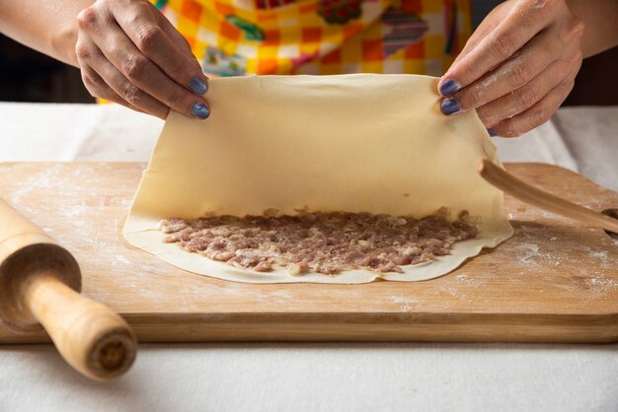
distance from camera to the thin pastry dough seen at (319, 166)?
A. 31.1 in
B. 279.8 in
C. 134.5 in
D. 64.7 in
A

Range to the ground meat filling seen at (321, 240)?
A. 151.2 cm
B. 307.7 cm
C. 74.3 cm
C

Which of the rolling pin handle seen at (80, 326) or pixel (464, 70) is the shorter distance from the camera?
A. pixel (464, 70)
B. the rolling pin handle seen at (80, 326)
B

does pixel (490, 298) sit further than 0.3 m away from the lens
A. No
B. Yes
B

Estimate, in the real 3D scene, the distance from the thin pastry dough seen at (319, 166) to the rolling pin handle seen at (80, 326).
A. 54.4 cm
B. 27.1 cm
B

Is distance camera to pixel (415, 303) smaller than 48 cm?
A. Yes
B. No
B

